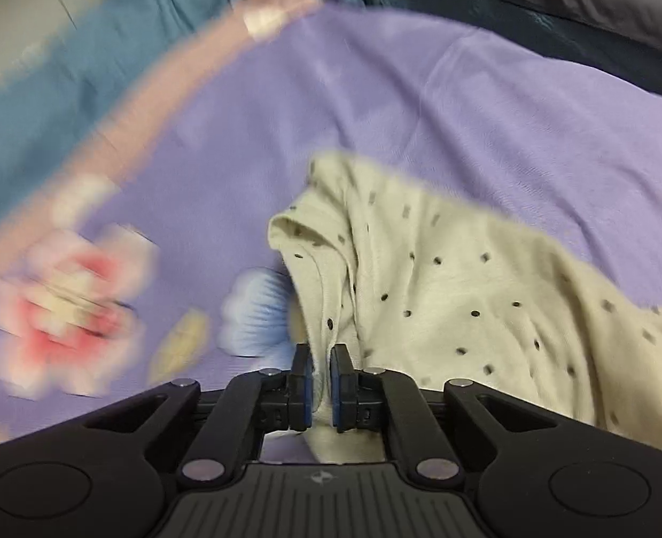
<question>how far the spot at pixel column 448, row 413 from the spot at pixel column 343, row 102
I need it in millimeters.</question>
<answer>distance from the spot at pixel column 448, row 413 to the spot at pixel column 343, row 102 is roughly 286 mm</answer>
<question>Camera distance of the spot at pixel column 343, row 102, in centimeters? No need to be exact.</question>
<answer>The estimated depth of the spot at pixel column 343, row 102 from the camera is 31 cm.</answer>
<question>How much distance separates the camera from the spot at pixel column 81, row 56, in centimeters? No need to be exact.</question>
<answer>Along the camera's viewing axis, the spot at pixel column 81, row 56 is 40 cm out.</answer>
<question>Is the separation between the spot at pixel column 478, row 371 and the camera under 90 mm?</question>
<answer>no</answer>
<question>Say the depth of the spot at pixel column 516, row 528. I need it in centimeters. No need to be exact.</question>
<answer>The camera is separated from the spot at pixel column 516, row 528 by 4 cm.</answer>
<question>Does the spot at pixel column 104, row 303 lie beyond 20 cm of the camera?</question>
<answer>yes</answer>
